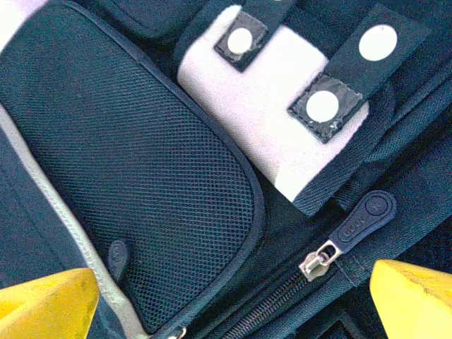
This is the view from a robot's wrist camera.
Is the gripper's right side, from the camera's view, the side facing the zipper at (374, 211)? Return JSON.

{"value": "yes"}

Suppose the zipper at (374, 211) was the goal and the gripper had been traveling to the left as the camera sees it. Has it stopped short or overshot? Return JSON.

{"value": "overshot"}

